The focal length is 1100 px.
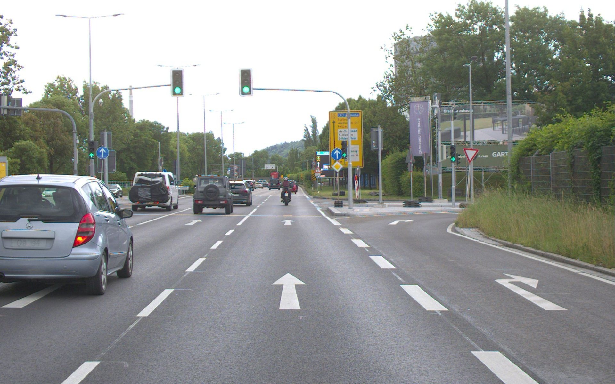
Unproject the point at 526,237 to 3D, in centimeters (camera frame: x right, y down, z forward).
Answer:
(549, 123, 2724)

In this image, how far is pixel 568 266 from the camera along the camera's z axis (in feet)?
63.7

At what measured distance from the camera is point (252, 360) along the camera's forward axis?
30.4 ft

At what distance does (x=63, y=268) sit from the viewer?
13122 mm

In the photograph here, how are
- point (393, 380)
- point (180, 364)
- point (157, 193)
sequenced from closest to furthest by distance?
point (393, 380) → point (180, 364) → point (157, 193)

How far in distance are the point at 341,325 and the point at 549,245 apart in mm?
14601

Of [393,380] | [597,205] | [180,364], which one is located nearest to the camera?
[393,380]

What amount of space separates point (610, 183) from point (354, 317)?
16.9 m

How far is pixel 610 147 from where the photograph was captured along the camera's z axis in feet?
90.3

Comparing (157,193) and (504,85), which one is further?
(504,85)

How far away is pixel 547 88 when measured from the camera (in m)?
77.1

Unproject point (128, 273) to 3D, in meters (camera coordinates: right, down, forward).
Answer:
(-2.59, 1.24, 16.07)

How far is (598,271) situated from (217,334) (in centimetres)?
1061

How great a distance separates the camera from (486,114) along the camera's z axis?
258 feet

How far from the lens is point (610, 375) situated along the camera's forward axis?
28.6ft

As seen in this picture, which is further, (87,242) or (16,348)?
(87,242)

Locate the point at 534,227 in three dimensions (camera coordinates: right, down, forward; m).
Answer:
(5.53, 0.94, 26.52)

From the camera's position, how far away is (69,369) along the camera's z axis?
8858 mm

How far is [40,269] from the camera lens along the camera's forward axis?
13135 mm

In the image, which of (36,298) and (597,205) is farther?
(597,205)

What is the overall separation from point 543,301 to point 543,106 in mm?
62261

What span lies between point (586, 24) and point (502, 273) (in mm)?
61938

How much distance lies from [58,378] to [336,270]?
34.6 feet
